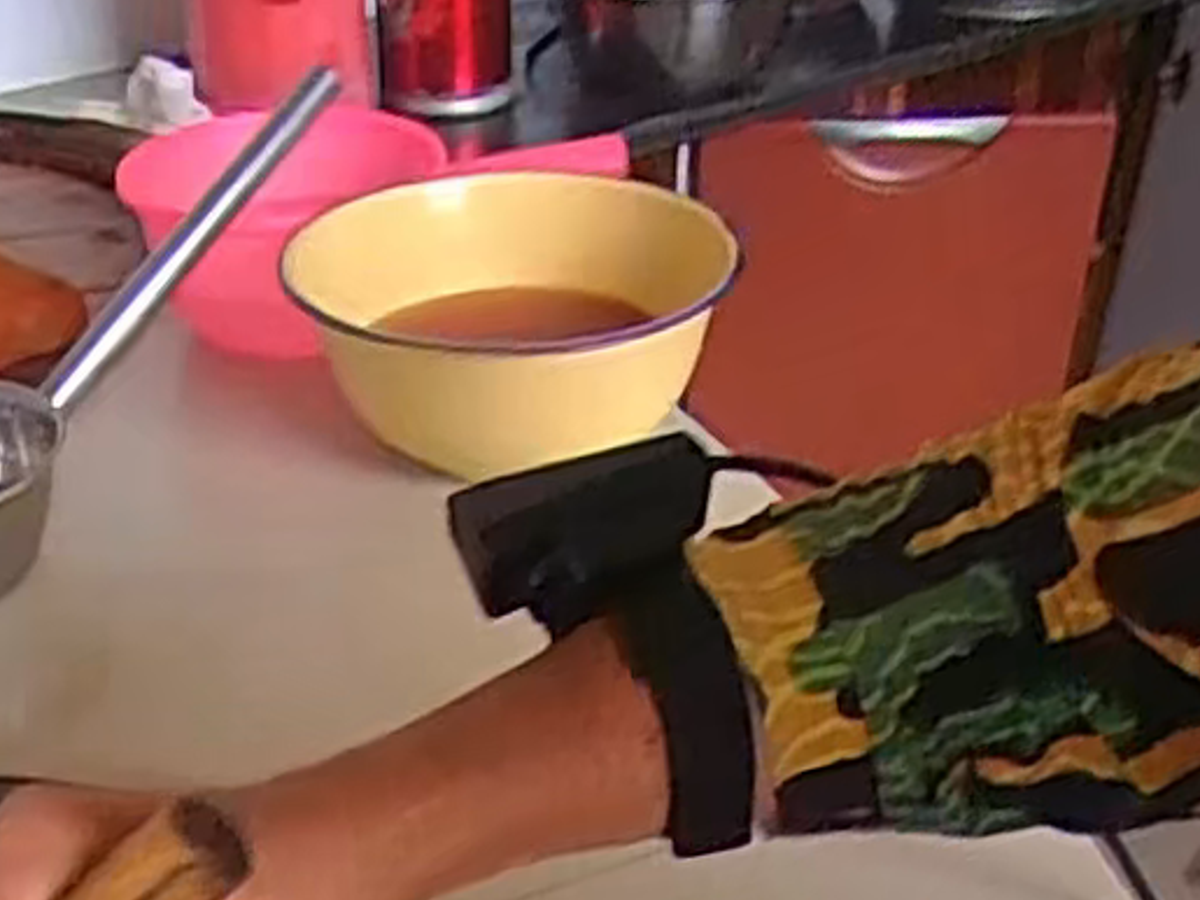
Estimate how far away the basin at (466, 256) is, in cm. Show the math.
Endpoints: (280, 270), (739, 270)
Physical span ~ 26.4 cm
Span in the image = 739 - 280 = 459 px
Focal length ~ 1550 px
Depth = focal length * physical span / span in the image = 1550 * 26.4 / 459 = 89.2 cm
